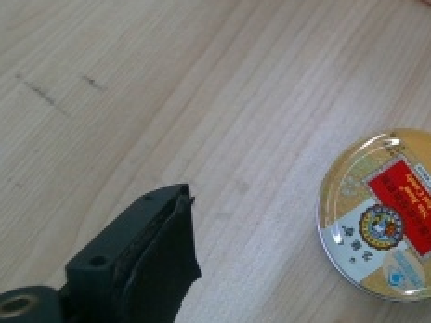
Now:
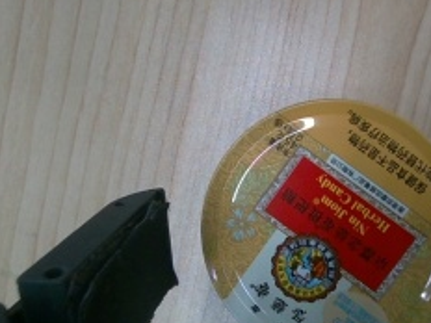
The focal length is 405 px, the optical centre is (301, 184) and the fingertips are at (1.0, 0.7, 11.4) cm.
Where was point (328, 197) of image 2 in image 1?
[409, 188]
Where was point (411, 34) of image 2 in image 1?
out of view
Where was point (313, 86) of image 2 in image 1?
[412, 125]
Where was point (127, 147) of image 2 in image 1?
[275, 126]
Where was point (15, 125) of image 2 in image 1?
[207, 90]
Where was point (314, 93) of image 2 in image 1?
[415, 128]
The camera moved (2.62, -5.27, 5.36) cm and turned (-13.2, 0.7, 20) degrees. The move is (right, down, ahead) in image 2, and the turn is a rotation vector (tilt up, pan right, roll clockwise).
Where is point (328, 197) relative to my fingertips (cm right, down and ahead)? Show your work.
In image 1: (409, 188)
Lens distortion: small
Corrected for the turn = (409, 188) rotated by (13.2, -0.7, -20) degrees = (386, 57)
Shift in y = 57 − 197 = -140 px
Pixels from centre = 57 − 184 = -127 px
Depth = (focal length × move down − pixels from centre × move ahead) ÷ shift = (405 × (-5.27) − (-127) × 5.36) ÷ (-140) = (-2134.35 − (-680.72)) ÷ (-140) = -1453.63 ÷ (-140) = 10.4 cm
Right of the camera = (x − centre x) × depth ÷ focal length = (328 − 301) × 10.4 ÷ 405 = 0.7 cm
Down from the camera = (y − centre y) × depth ÷ focal length = (197 − 184) × 10.4 ÷ 405 = 0.3 cm
Offset = (right, down, depth) − fingertips = (0.7, 0.3, 10.4) − (1.0, 0.7, 11.4) = (-0.3, -0.4, -1.0) cm
Between the fingers? yes
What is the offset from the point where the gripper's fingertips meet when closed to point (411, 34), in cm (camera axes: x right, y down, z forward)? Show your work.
In image 1: out of view, so can't triangulate
Estimated depth ≈ 12.6 cm
Right of the camera = (x − centre x) × depth ÷ focal length = (411 − 301) × 12.6 ÷ 405 = 3.4 cm
Down from the camera = (y − centre y) × depth ÷ focal length = (34 − 184) × 12.6 ÷ 405 = -4.7 cm
Offset = (right, down, depth) − fingertips = (3.4, -4.7, 12.6) − (1.0, 0.7, 11.4) = (2.4, -5.4, 1.2) cm
Between the fingers? no
